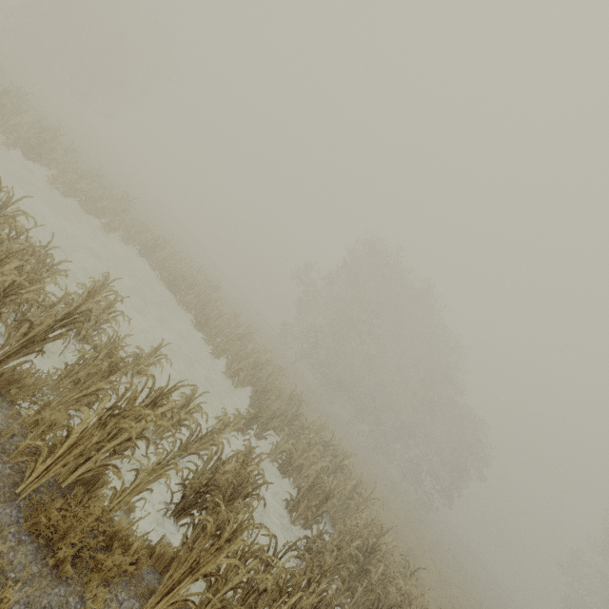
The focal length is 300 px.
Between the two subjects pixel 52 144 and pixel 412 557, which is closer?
pixel 52 144

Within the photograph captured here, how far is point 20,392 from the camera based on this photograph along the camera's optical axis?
4.43 metres

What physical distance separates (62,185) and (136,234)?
3.82m

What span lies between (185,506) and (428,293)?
2972 centimetres

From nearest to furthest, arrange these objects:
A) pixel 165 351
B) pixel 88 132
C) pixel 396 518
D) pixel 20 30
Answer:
pixel 165 351, pixel 396 518, pixel 20 30, pixel 88 132

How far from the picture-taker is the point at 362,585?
8.24 metres

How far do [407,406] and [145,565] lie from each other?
107 ft

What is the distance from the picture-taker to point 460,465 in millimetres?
29719

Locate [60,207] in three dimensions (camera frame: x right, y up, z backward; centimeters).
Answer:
(-1122, 444, -1400)

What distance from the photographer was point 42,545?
340cm

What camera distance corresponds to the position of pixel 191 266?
2039 cm

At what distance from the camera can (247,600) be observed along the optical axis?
524 centimetres

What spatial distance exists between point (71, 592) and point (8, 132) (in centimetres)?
1733

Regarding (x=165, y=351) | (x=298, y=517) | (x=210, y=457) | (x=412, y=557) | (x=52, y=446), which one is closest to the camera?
(x=52, y=446)

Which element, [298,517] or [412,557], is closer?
[298,517]

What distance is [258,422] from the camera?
10.6m

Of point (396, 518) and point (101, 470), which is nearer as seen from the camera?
point (101, 470)

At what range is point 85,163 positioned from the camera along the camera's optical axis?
2169 centimetres

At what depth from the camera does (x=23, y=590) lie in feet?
9.84

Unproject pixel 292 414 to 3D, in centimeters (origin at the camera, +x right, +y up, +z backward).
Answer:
(-54, -500, -1385)

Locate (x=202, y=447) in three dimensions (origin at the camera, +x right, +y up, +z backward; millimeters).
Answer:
(-2352, -3292, -7000)

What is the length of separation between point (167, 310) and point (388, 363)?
28.6 meters
